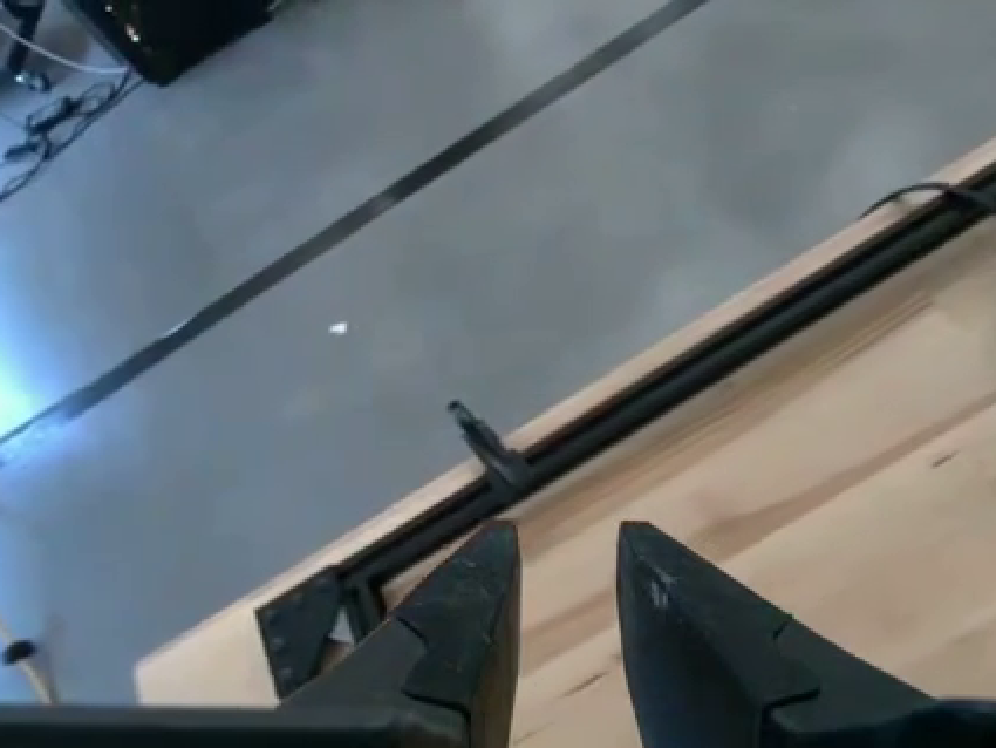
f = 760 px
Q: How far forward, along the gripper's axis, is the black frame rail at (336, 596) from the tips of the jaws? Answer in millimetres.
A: 306 millimetres
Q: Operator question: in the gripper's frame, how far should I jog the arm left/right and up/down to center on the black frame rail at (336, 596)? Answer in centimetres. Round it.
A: 11 centimetres left / 20 centimetres down
